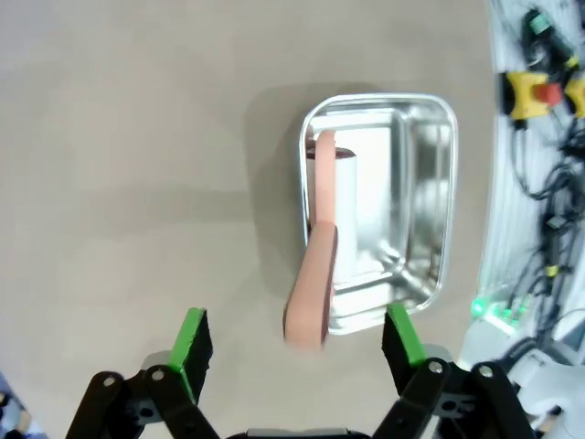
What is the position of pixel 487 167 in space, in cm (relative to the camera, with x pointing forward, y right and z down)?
(32.0, 21.7, -6.2)

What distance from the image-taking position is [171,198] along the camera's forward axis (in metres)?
0.246

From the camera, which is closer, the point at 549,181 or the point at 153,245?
the point at 153,245

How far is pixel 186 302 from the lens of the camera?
278 millimetres

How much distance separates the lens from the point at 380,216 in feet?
0.986

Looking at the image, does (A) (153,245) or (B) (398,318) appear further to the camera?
(A) (153,245)

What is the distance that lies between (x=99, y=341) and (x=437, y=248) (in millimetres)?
324

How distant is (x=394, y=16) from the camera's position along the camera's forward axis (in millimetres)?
240

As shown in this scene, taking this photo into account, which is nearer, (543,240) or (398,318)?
(398,318)

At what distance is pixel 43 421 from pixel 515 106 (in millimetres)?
830

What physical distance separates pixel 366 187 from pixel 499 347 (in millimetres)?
512

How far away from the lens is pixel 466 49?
0.267 m

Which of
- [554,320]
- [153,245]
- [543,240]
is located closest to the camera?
[153,245]

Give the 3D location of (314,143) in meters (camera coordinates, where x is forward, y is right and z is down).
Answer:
(0.241, 0.017, -0.060)

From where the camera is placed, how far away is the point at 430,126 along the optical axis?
246 mm

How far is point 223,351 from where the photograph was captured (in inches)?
12.00

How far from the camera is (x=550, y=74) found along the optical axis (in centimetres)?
46.3

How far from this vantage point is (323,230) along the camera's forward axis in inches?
7.89

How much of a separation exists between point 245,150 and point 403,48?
6.52 inches

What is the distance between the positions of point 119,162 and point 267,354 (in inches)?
9.00

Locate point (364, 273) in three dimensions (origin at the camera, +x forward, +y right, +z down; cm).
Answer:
(31.5, 7.1, 4.8)

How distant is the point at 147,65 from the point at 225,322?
0.229 meters

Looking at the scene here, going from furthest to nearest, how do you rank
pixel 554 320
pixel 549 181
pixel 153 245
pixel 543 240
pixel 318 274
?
pixel 554 320, pixel 543 240, pixel 549 181, pixel 153 245, pixel 318 274
